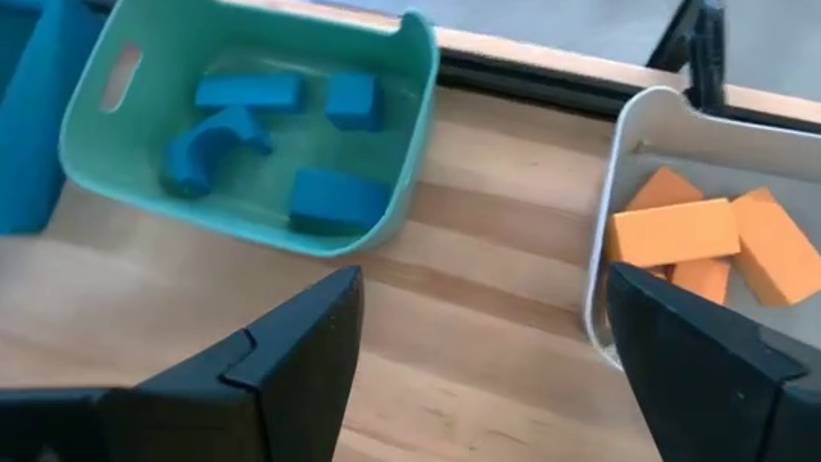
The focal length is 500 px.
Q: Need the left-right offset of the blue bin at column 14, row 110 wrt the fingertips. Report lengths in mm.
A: My estimate is 288 mm left.
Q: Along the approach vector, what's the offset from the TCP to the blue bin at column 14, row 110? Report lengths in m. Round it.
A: 0.22 m in the pointing direction.
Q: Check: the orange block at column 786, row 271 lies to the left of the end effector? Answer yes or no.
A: no
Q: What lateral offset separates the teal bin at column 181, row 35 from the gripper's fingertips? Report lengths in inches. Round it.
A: For the teal bin at column 181, row 35: 8 in left.
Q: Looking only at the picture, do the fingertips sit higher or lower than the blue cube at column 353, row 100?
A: The fingertips are lower in the picture.
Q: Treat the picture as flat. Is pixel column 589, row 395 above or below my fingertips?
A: In the picture, pixel column 589, row 395 is below the fingertips.
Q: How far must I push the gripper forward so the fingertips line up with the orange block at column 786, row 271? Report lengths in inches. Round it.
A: Roughly 5 in ahead of the tips.
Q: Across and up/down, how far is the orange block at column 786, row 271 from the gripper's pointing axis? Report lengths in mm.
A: Shift 174 mm right and 74 mm down.
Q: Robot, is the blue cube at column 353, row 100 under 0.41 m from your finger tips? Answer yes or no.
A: yes
